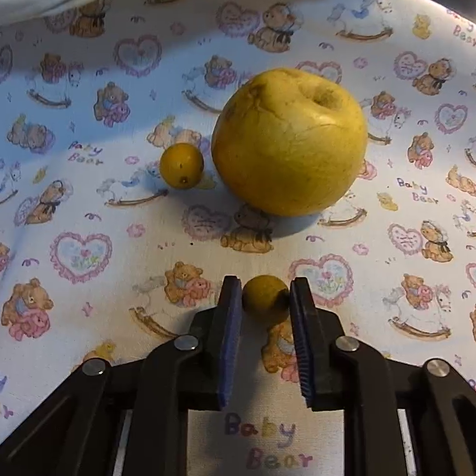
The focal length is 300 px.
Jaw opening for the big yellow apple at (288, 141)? approximately 3.2 in
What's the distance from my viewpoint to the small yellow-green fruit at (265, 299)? approximately 4.8 in
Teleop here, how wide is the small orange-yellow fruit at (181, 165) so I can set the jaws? approximately 1.1 in
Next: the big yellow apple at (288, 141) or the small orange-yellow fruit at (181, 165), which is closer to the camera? the big yellow apple
